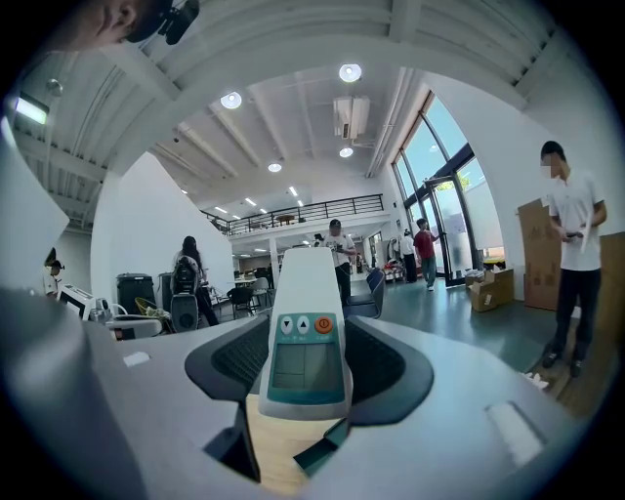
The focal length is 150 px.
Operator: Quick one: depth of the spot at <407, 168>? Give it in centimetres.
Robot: 390.4 cm
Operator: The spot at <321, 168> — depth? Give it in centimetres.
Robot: 621.9 cm
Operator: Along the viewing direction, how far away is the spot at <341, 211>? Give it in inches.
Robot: 237.9 in
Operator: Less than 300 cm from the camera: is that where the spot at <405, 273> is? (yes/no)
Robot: no
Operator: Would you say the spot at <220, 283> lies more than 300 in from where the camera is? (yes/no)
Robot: no
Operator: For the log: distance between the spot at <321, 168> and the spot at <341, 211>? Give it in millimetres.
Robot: 2204 mm
